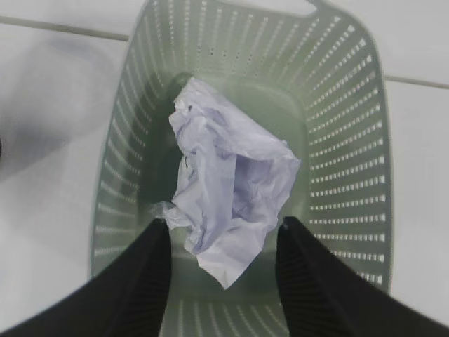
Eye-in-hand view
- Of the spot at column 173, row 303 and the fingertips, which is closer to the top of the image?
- The fingertips.
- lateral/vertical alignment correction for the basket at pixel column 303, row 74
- Right: 67 millimeters and up: 19 millimeters.
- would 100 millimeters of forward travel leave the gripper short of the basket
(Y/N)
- Y.
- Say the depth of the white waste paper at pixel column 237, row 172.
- 213 millimeters.
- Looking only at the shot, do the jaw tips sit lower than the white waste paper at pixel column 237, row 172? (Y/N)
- Y.
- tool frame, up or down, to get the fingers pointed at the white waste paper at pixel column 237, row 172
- Down.
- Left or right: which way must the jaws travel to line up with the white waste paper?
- Right.
